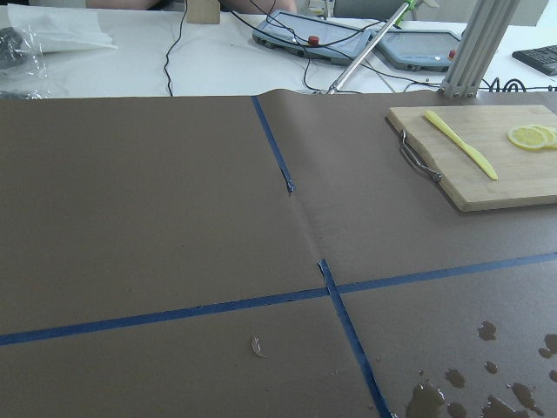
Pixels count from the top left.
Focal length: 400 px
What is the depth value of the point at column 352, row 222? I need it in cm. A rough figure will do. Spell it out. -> Forty-nine centimetres
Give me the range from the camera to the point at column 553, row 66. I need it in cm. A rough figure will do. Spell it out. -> One hundred twenty centimetres
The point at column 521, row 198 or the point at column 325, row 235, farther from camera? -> The point at column 521, row 198
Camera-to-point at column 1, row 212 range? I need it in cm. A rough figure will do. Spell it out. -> Forty-four centimetres
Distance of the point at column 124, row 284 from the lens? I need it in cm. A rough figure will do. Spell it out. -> Thirty-nine centimetres
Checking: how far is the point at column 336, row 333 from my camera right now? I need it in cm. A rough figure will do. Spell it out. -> Thirty-eight centimetres
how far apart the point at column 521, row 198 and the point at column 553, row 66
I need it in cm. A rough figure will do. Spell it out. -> Ninety-two centimetres
